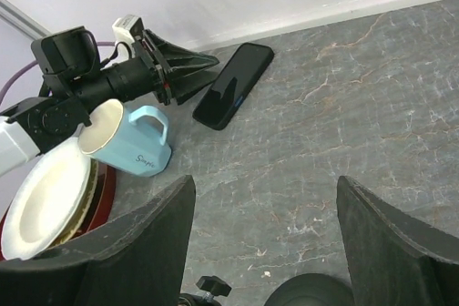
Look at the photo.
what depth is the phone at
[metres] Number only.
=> 0.547
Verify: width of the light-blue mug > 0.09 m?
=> Yep.
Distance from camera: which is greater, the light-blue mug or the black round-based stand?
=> light-blue mug
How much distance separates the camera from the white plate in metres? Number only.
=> 0.589
